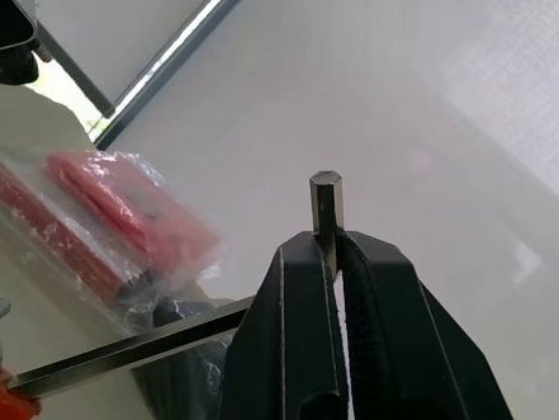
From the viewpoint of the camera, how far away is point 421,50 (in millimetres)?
792

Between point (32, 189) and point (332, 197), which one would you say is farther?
point (32, 189)

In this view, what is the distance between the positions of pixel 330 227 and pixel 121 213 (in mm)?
351

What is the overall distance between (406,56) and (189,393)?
625 millimetres

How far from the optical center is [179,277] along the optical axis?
48.4 centimetres

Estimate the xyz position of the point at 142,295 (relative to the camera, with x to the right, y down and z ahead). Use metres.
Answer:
(-0.118, 0.074, 0.425)

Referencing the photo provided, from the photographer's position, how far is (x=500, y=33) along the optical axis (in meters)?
0.76

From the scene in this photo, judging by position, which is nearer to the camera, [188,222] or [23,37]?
[23,37]

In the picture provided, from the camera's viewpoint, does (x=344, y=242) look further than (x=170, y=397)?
No

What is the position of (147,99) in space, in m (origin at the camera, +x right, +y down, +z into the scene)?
(-0.247, -0.207, 0.927)

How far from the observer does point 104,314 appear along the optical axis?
42.2 cm

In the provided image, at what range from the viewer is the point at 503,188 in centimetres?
74.3

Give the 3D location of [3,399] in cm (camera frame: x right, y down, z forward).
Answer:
(-5.2, 3.6, 9.0)

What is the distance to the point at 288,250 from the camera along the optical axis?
88 mm

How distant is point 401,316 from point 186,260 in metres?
0.45

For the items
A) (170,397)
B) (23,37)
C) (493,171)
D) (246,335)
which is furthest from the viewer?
(493,171)

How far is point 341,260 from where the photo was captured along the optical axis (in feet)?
0.31

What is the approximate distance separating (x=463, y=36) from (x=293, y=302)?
2.649 ft

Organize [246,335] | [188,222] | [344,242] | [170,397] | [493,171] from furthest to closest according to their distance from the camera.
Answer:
[493,171] → [188,222] → [170,397] → [344,242] → [246,335]

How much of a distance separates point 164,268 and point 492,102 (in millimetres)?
563

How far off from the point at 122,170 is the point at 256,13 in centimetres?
49.7

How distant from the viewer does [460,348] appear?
0.07 m

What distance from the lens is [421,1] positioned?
798mm
